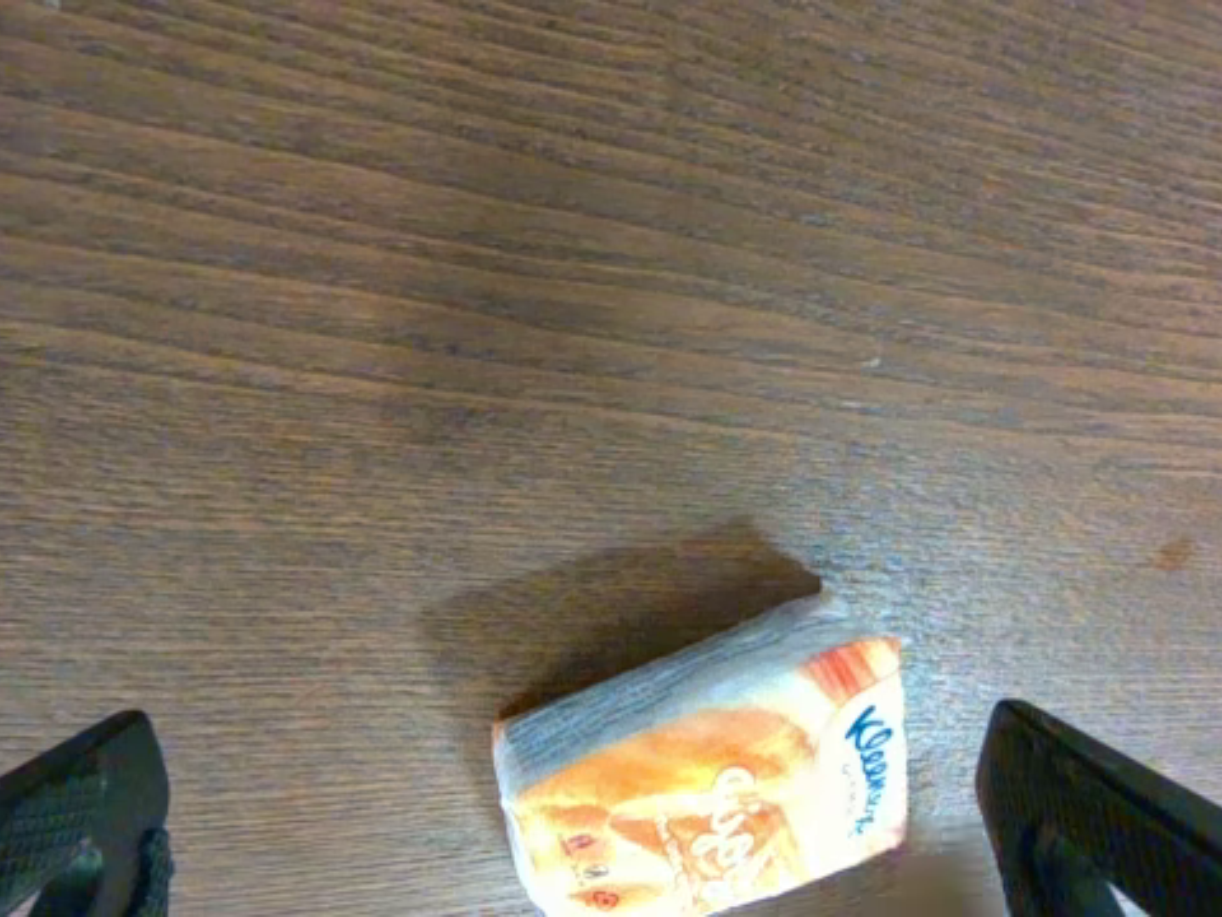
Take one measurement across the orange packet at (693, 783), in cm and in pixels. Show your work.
True span ≈ 7.7 cm
Opposite edges: (512, 854), (906, 701)
Span in the image = √((906 − 512)² + (854 − 701)²) = 423 px
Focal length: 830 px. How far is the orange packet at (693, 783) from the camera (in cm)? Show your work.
Distance from the camera = focal length × true span / span in the image = 830 × 7.7 / 423 = 15.1 cm
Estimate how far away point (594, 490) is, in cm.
15.1
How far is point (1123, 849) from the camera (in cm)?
7.1
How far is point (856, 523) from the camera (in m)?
0.171
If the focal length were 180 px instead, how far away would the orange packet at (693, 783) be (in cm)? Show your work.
Distance from the camera = focal length × true span / span in the image = 180 × 7.7 / 423 = 3.3 cm
